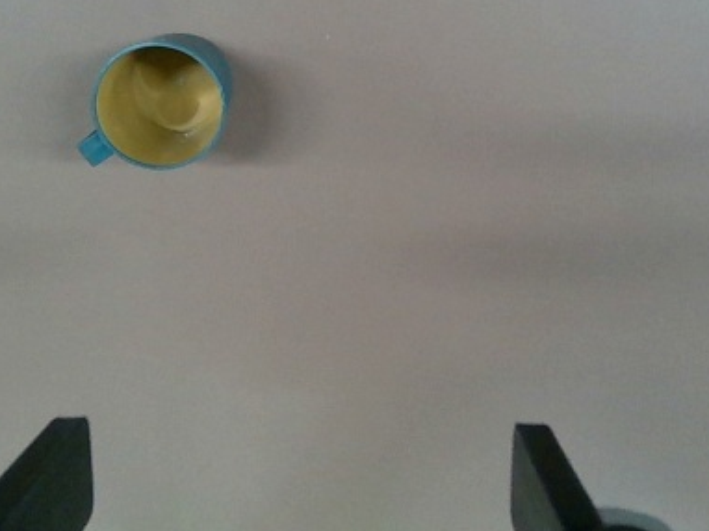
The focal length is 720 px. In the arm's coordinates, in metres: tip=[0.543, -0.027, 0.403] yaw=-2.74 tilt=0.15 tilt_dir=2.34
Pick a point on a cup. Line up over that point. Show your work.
Cup: at (162, 91)
Where the gripper would land: (307, 123)
Gap right in the picture ≈ -0.108 m
Gap up in the picture ≈ 0.027 m
Picture right, in the arm's axes = (cos(yaw), sin(yaw)) = (cos(-2.74), sin(-2.74)) = (-0.920, -0.391)
Picture up, in the arm's axes = (-sin(yaw), cos(yaw)) = (0.391, -0.920)
Move = gap right × picture right + gap up × picture up = -0.108 × (-0.920, -0.391) + 0.027 × (0.391, -0.920) = (0.110, 0.017) m
New position = tip + move = (0.543, -0.027) + (0.110, 0.017) = (0.653, -0.010) m
Length of the move = √(0.110² + 0.017²) = 0.111 m
Lined up before moving (within 0.02 m)? 0.111 ≥ 0.02, so no
